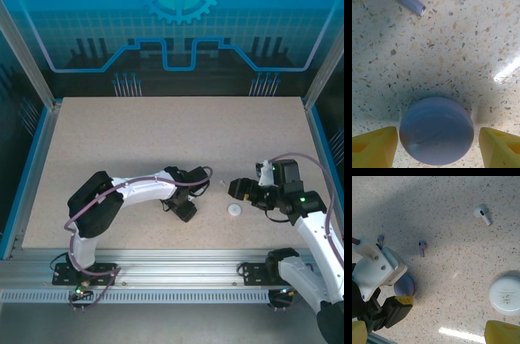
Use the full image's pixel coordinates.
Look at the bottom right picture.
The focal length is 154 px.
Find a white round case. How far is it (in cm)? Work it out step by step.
Pixel: (510, 295)
Edge pixels: (510, 276), (510, 315)
Size in the image = 315 − 276 = 39 px
True size ≈ 4.8 cm
Depth = focal length × true size ÷ size in the image = 154 × 4.8 ÷ 39 = 19.0 cm
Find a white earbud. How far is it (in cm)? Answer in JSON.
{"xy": [481, 214], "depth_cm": 21.4}
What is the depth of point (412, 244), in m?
0.32
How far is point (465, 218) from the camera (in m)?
0.24
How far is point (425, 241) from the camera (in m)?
0.29
